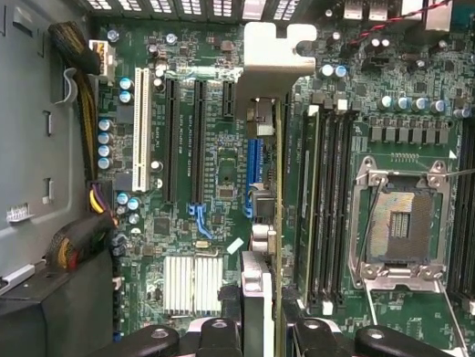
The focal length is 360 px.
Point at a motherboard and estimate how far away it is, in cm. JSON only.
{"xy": [396, 113], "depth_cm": 27.0}
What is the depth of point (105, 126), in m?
0.256
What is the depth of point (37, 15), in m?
0.188
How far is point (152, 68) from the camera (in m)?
0.260
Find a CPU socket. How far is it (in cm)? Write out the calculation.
Location: (399, 205)
Endpoints: (395, 287), (402, 170)
Apparent size = sqrt((402 - 395)^2 + (287 - 170)^2) = 117 px
True size: about 8.8 cm
Depth = focal length * true size / apparent size = 360 * 8.8 / 117 = 27.1 cm
